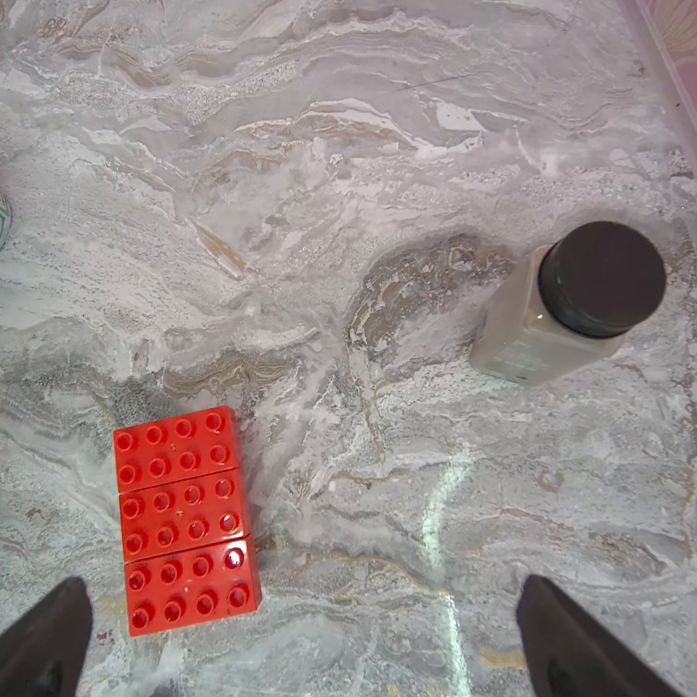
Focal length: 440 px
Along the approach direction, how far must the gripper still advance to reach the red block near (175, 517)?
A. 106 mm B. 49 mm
A
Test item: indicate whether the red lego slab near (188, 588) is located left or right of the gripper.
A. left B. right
A
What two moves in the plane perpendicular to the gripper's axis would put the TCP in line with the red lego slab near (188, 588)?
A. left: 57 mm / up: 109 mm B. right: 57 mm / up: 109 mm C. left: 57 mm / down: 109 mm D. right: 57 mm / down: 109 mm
C
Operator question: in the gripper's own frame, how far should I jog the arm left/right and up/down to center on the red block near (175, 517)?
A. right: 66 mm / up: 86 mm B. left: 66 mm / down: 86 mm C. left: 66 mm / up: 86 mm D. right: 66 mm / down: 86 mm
B
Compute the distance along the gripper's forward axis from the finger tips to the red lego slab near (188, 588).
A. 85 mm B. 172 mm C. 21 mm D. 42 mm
A
